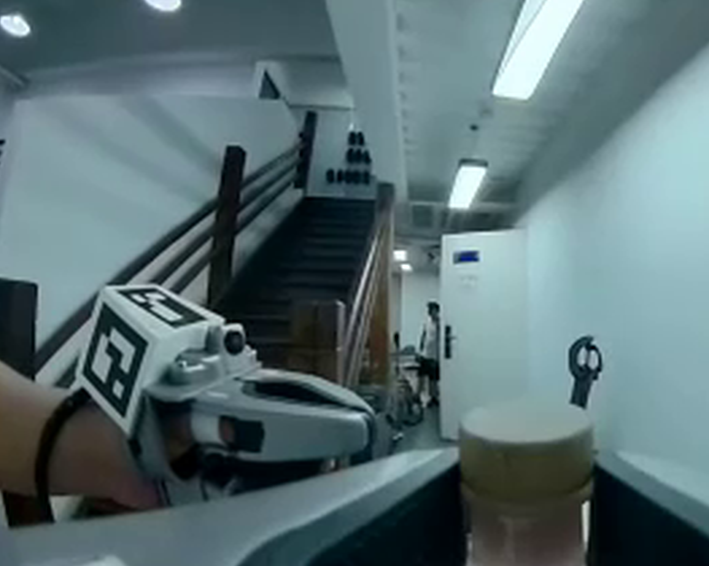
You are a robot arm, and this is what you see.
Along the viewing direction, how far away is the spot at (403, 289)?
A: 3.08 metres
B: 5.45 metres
B
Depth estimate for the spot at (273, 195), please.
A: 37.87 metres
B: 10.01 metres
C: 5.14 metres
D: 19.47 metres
C
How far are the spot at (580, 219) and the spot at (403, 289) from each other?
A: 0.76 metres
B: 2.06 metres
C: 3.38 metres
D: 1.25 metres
C
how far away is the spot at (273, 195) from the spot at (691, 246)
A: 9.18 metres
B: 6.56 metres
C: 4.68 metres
C
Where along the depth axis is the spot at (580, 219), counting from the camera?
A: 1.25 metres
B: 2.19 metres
B
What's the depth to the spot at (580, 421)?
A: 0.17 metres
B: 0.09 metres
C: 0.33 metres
B
